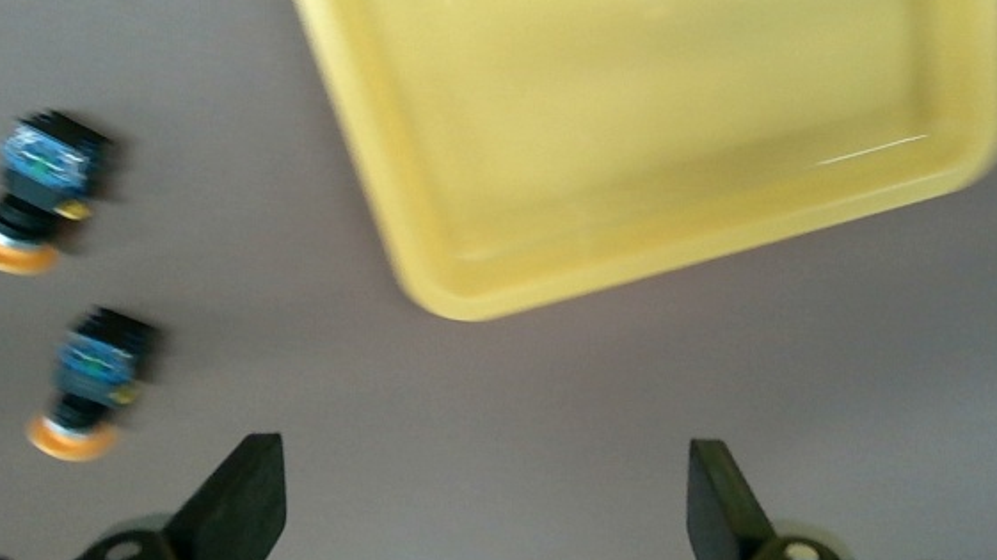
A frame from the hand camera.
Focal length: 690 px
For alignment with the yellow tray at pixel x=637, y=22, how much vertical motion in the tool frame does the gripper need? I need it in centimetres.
Estimate: 13.0 centimeters up.
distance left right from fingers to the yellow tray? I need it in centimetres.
6.5 centimeters to the right.
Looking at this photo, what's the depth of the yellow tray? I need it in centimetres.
Estimated at 36.0 centimeters.
